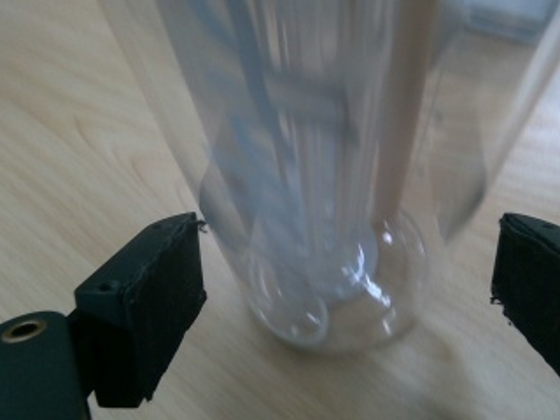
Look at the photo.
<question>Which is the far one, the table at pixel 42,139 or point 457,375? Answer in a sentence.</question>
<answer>Checking the table at pixel 42,139 against point 457,375, the farther from the camera turns out to be the table at pixel 42,139.</answer>
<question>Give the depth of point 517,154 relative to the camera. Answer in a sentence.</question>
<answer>The estimated depth of point 517,154 from the camera is 6.4 inches.</answer>
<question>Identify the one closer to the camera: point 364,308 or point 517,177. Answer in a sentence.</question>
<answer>Looking at point 364,308 and point 517,177, the camera sits closer to point 364,308.</answer>
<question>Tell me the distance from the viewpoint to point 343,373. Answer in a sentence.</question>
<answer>Point 343,373 appears at a camera distance of 4.7 inches.</answer>
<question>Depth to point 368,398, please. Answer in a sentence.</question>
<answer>Point 368,398 lies at roughly 4.4 inches from the camera.</answer>
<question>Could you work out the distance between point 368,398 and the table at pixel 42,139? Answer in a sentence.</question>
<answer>The table at pixel 42,139 lies at a distance from point 368,398 of about 7.7 inches.</answer>
